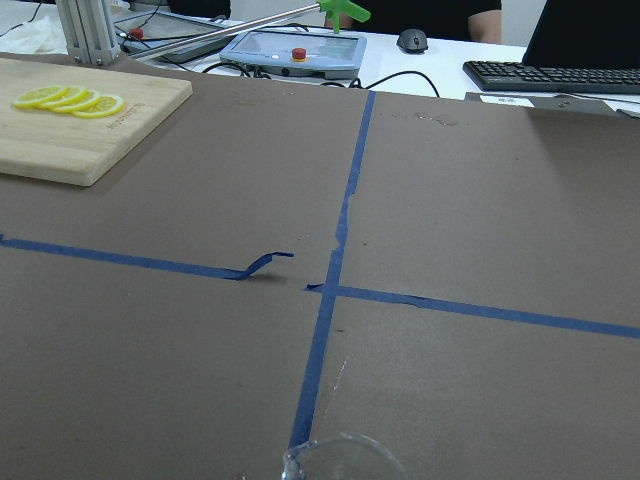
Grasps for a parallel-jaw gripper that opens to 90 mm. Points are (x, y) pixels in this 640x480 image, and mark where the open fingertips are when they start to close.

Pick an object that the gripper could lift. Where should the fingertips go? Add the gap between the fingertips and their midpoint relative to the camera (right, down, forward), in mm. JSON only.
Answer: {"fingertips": [[252, 258], [266, 279]], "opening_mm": 26, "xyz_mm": [-47, 23, 349]}

